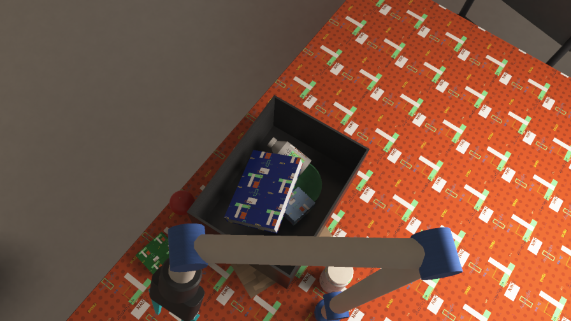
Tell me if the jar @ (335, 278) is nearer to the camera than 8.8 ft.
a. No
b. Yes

b

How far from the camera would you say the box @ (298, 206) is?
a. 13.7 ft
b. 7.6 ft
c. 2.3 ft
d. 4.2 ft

d

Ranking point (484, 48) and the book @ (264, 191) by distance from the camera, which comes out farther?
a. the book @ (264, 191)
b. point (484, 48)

b

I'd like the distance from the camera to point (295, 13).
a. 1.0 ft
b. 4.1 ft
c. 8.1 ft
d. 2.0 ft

c

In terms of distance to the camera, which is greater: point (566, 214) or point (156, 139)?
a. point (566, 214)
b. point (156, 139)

b

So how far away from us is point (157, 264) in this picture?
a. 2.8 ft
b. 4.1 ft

b

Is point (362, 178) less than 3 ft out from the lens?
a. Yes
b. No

b

